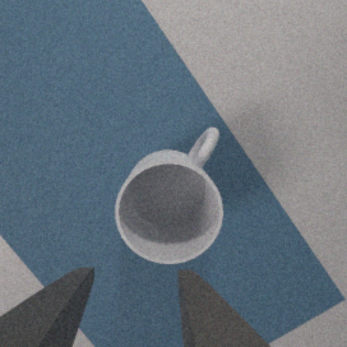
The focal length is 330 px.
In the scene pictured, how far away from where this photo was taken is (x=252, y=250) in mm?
382

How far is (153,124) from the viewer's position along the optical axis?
35.6 centimetres

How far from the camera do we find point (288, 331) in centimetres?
39.9

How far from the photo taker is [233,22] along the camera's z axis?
0.344m

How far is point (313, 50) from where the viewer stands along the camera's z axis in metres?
0.352

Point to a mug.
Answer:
(171, 204)
